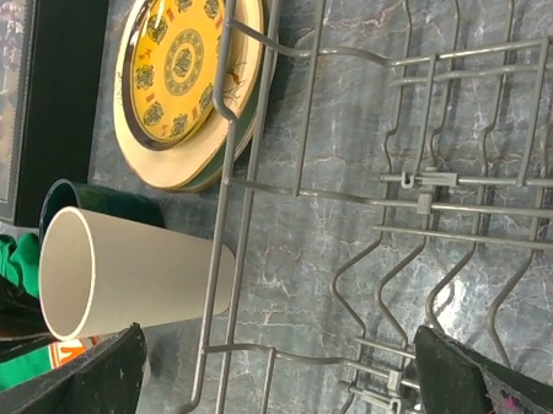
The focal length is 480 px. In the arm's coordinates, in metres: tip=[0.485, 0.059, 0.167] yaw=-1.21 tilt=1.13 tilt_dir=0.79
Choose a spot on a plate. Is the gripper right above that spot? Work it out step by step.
Plate: pixel (186, 70)
Going straight down, the gripper lands at: (464, 331)
Gap right in the picture ≈ -0.215 m
Gap up in the picture ≈ 0.217 m
Picture right, in the arm's axes = (cos(yaw), sin(yaw)) = (cos(-1.21), sin(-1.21)) = (0.353, -0.936)
Picture up, in the arm's axes = (-sin(yaw), cos(yaw)) = (0.936, 0.353)
Move = gap right × picture right + gap up × picture up = -0.215 × (0.353, -0.936) + 0.217 × (0.936, 0.353) = (0.127, 0.278) m
New position = tip + move = (0.485, 0.059) + (0.127, 0.278) = (0.612, 0.337) m
Distance to move = √(0.127² + 0.278²) = 0.306 m
Lined up (within 0.02 m)? 0.306 ≥ 0.02, so no
